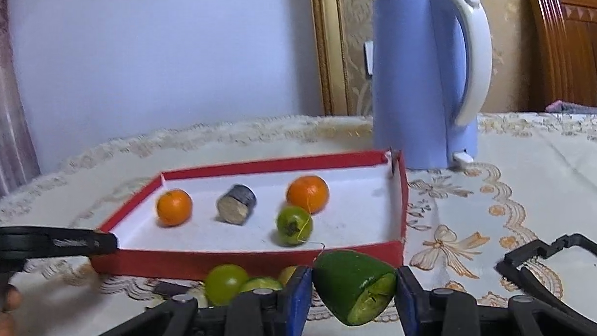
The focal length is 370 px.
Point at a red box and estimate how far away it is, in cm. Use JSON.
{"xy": [363, 217], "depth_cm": 36.4}
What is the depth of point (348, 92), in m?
0.998
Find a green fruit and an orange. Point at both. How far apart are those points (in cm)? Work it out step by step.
Green fruit: pixel (224, 281), depth ~ 24.7 cm
Orange: pixel (309, 193), depth ~ 36.7 cm
Offset in the image plane ~ 7.8 cm
Depth offset = 36.7 - 24.7 = 12.0 cm
Distance = sqrt(offset in the image plane**2 + depth offset**2) = sqrt(7.8**2 + 12.0**2) = 14.3 cm
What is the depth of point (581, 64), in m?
0.907
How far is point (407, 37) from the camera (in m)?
0.413
